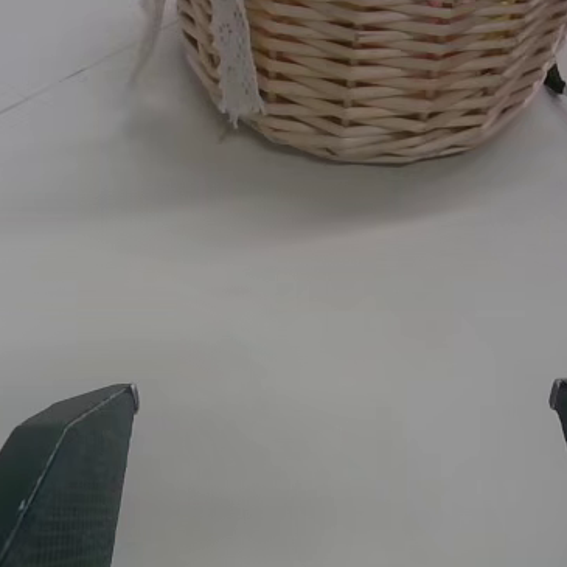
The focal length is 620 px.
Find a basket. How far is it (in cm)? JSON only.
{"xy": [378, 72], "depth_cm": 25.8}
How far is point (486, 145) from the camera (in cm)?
31.5
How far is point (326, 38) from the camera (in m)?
0.255
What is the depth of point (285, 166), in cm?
30.1
